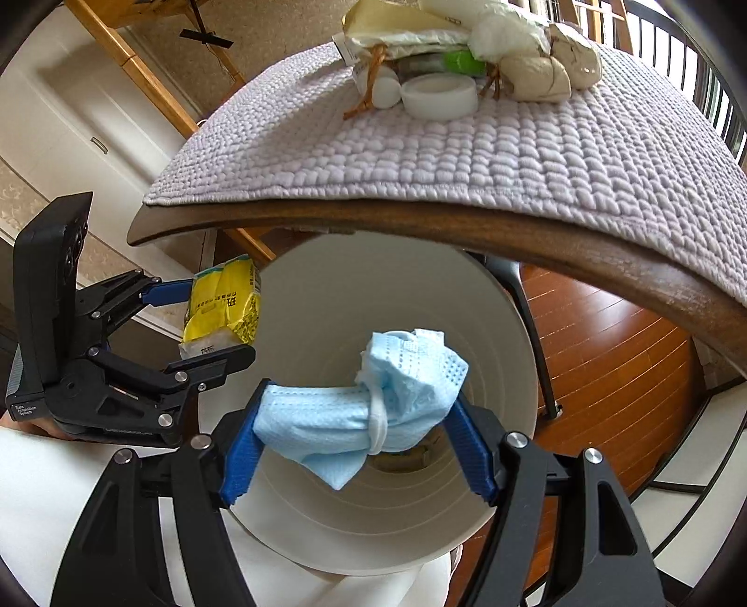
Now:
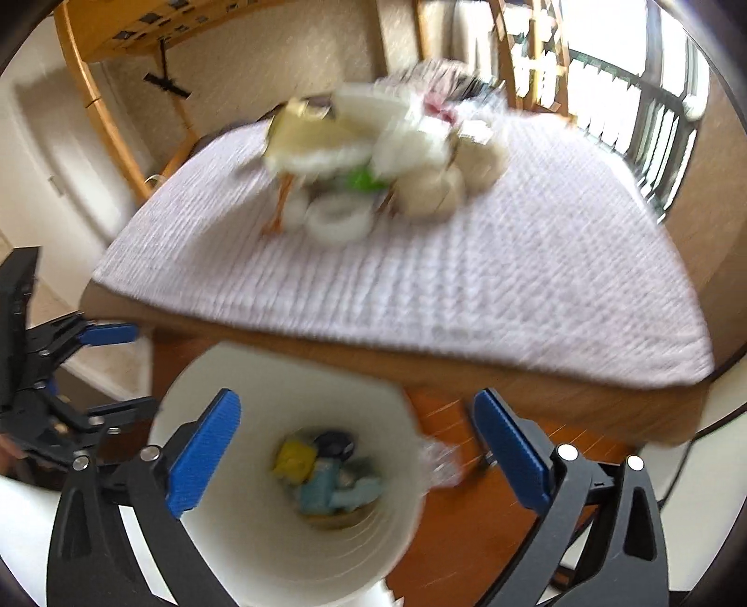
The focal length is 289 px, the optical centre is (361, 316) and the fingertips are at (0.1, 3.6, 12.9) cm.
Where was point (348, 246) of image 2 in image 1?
[453, 122]
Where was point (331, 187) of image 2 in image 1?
[424, 70]
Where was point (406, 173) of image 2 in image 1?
[511, 53]
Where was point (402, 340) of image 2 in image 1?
[544, 206]
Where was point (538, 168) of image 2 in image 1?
[626, 87]
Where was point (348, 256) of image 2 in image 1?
[457, 130]
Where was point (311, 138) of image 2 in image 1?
[397, 20]
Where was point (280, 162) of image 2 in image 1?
[365, 40]
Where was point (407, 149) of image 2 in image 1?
[509, 29]
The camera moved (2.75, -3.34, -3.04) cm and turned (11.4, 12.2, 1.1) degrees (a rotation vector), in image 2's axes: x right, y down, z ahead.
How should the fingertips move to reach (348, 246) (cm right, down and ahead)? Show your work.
Same point in image 1: (453, 122)
Lens distortion: too large to triangulate
Depth by eye ≈ 17.5 cm
Right of the camera = (x − centre x) × depth ÷ focal length = (348 − 361) × 17.5 ÷ 289 = -0.8 cm
Down from the camera = (y − centre y) × depth ÷ focal length = (246 − 316) × 17.5 ÷ 289 = -4.2 cm
Offset = (right, down, depth) − fingertips = (-0.8, -4.2, 17.5) − (0.1, 3.6, 12.9) = (-0.9, -7.8, 4.6) cm
Between the fingers? no
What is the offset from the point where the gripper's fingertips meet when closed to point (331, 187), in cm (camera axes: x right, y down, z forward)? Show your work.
Same point in image 1: (424, 70)
Lens distortion: too large to triangulate
Depth by eye ≈ 19.8 cm
Right of the camera ≈ -2.2 cm
Down from the camera ≈ -9.5 cm
Offset = (right, down, depth) − fingertips = (-2.2, -9.5, 19.8) − (0.1, 3.6, 12.9) = (-2.3, -13.1, 6.9) cm
Between the fingers? no
